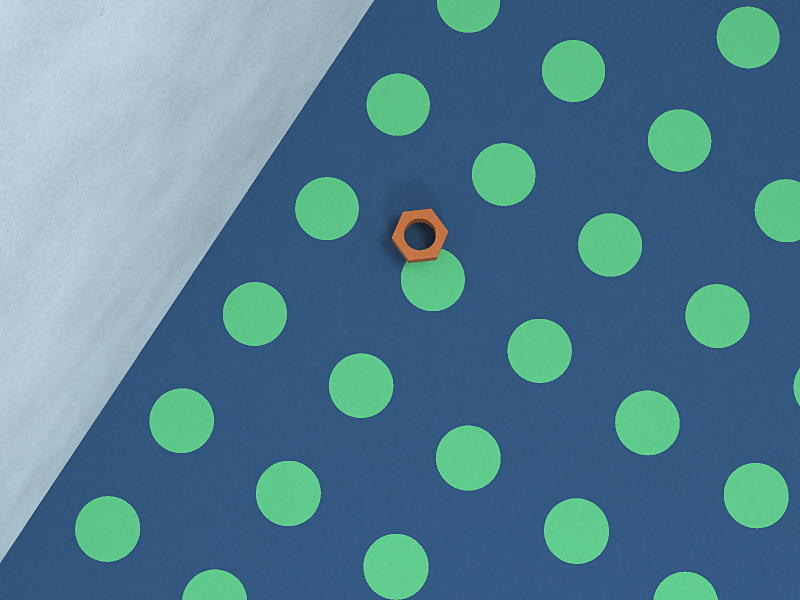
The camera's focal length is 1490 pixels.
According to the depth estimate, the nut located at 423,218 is 388 mm from the camera.
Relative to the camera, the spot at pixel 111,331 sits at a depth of 346 mm.
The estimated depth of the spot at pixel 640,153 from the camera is 397 mm.
